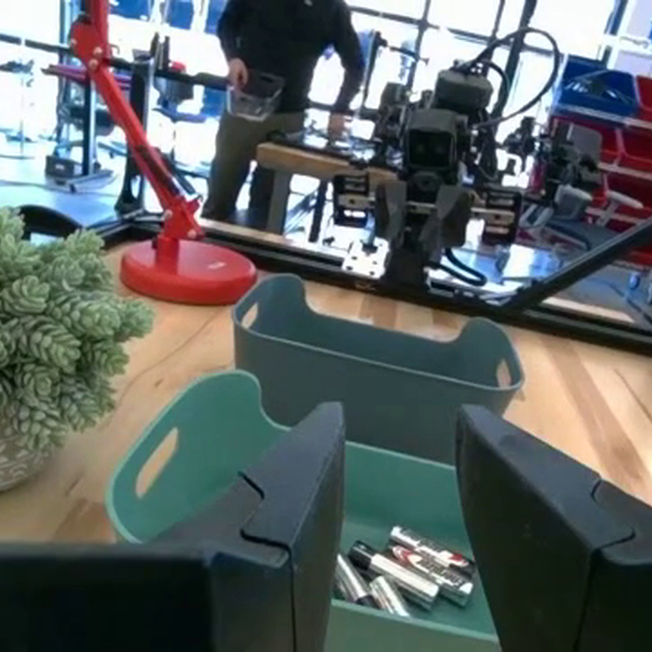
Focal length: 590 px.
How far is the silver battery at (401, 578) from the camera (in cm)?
28.9
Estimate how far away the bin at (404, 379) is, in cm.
38.9
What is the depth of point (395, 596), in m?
0.281
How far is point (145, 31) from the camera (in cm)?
304.9
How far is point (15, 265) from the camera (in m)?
0.291
